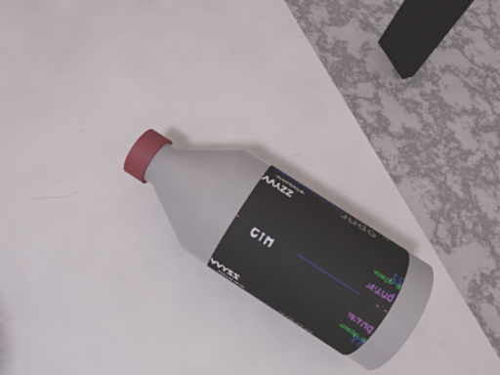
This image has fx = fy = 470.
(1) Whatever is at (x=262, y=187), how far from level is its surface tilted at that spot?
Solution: 8°
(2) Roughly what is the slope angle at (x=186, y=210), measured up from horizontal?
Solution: 58°
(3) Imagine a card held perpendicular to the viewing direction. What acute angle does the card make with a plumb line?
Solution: 61°
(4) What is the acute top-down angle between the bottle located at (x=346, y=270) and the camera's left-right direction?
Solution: 31°
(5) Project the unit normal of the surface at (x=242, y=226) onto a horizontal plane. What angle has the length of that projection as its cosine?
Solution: 58°
